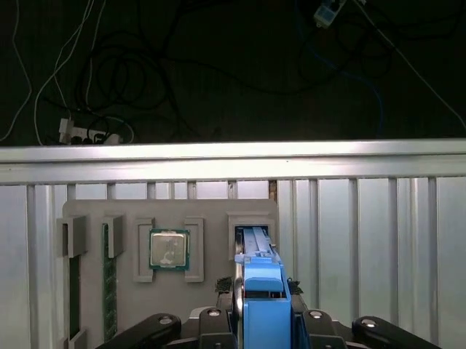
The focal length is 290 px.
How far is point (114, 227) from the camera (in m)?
0.253
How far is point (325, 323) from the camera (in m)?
0.104
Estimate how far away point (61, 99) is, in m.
1.106
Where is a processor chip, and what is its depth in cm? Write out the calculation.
Location: (169, 245)
Endpoints: (149, 248), (189, 250)
Span in the image = sqrt((189 - 149)^2 + (250 - 248)^2) = 40 px
Real span ≈ 3.6 cm
Depth = focal length * real span / span in the image = 290 * 3.6 / 40 = 26.1 cm
